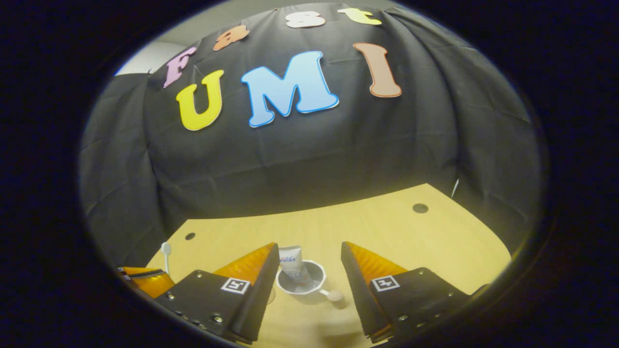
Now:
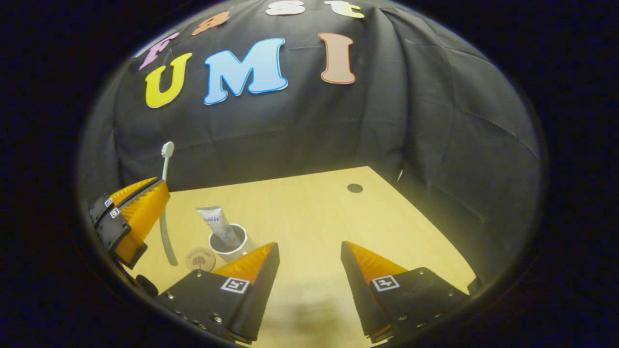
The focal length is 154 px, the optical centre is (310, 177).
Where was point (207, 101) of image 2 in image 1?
[252, 123]
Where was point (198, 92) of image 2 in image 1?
[241, 113]
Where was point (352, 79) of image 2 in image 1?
[399, 91]
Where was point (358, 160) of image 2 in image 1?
[416, 178]
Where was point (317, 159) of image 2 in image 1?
[378, 180]
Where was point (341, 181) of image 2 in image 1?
[405, 202]
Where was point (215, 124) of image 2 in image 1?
[265, 148]
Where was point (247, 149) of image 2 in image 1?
[304, 173]
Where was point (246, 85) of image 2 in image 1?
[294, 104]
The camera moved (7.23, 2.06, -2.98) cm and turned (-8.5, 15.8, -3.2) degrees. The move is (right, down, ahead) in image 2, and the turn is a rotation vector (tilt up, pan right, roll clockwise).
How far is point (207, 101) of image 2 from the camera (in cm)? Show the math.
Same point in image 1: (252, 123)
Lens distortion: too large to triangulate
Estimated depth ≈ 42.9 cm
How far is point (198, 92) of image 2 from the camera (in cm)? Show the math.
Same point in image 1: (241, 113)
Lens distortion: too large to triangulate
Estimated depth ≈ 39.7 cm
